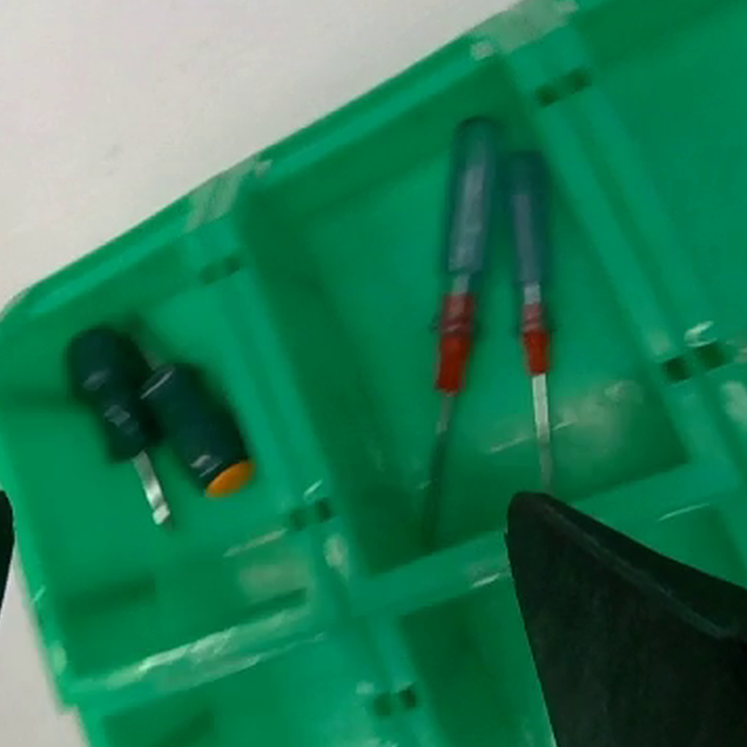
How far do I shift left or right to line up with the screwdriver at pixel (473, 189)?
=> 8.1 cm to the right, roughly.
How far do I shift left or right to line up with the green tray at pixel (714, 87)?
=> 16.4 cm to the right, roughly.
remaining TCP advance to the screwdriver at pixel (473, 189)?
=> Approximately 17.6 cm.
Robot self-check: advance 30 cm in gripper direction; still short of the green tray? Reply YES or NO.
=> NO
